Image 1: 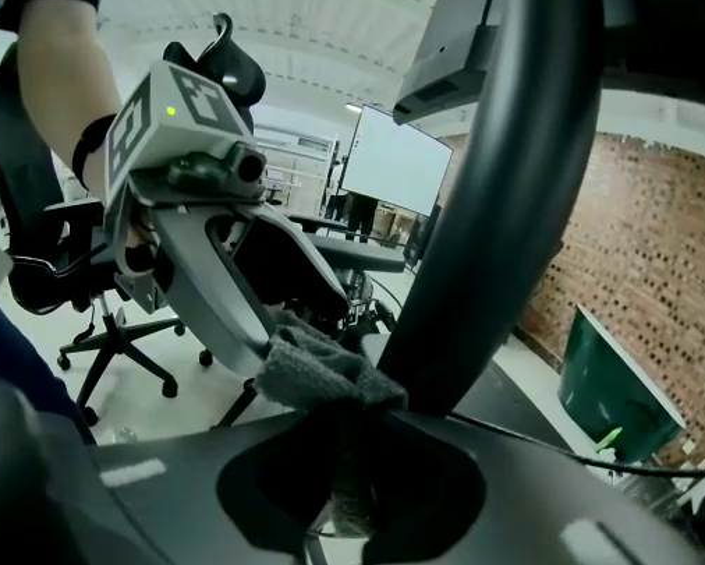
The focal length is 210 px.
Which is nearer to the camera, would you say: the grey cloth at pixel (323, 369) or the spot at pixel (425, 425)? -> spot at pixel (425, 425)
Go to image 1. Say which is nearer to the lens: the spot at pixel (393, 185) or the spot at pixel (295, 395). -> spot at pixel (295, 395)
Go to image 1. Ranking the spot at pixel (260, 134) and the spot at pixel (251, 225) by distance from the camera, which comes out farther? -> spot at pixel (260, 134)
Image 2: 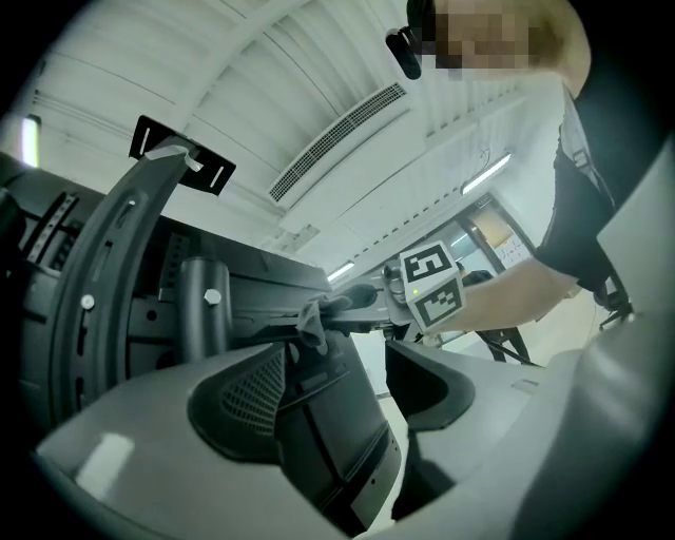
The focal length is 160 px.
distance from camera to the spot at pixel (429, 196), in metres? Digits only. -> 2.539
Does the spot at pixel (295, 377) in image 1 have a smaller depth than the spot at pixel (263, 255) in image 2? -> Yes.
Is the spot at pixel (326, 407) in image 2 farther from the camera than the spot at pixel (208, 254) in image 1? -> Yes.
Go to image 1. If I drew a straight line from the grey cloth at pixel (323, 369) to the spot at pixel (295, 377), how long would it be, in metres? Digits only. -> 0.014
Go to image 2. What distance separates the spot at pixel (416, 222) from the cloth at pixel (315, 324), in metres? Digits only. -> 3.431
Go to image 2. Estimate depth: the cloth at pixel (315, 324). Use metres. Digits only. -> 0.170
